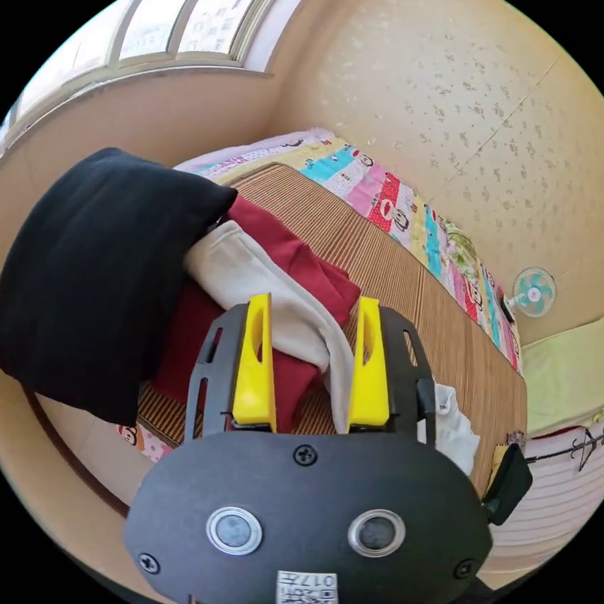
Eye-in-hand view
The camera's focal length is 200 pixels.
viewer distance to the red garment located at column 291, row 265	36.3 centimeters
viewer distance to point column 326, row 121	110.5 centimeters
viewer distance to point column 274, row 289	27.7 centimeters
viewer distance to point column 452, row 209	113.3 centimeters
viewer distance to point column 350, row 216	70.9 centimeters
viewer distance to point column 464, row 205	105.8 centimeters
